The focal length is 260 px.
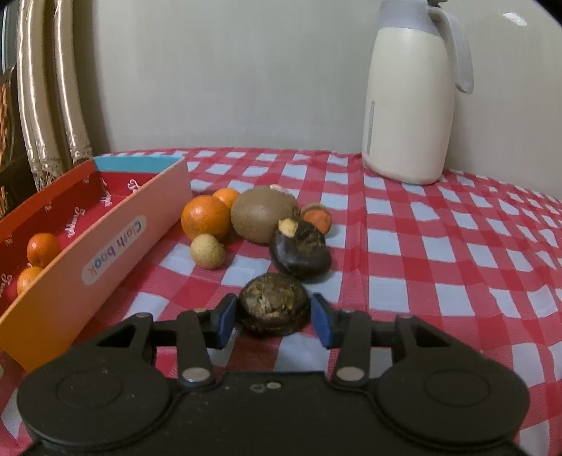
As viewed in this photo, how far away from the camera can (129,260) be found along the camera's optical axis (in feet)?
0.623

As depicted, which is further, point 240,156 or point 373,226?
point 240,156

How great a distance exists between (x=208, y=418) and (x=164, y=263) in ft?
0.582

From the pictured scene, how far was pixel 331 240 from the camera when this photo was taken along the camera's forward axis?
225 mm

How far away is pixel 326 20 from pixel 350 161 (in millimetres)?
250

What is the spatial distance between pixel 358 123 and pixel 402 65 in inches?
6.85

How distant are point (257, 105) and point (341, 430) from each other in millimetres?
487

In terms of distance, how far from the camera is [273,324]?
12.5 centimetres

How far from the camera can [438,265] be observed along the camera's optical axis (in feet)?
0.624

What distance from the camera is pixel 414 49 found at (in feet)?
0.701

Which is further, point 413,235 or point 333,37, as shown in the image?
point 333,37

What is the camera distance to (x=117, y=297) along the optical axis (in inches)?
6.74

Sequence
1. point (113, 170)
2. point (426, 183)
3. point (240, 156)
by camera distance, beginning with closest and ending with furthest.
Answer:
point (113, 170) → point (426, 183) → point (240, 156)

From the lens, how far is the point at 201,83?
42.9cm

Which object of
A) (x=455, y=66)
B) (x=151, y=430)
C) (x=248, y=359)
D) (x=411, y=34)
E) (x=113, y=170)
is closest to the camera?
(x=151, y=430)

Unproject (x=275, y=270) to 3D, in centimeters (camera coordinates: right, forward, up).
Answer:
(0.2, 19.7, -2.5)

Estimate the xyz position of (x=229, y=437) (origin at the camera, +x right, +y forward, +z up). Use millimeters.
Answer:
(-8, 38, -38)

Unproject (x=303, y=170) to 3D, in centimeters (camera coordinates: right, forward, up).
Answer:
(4.1, 34.3, 9.1)

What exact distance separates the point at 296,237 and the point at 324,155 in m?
0.248

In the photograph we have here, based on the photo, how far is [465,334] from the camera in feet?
0.438

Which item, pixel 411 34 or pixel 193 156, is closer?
pixel 411 34

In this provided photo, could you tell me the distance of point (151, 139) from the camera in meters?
0.528

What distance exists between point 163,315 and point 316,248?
11.6 centimetres
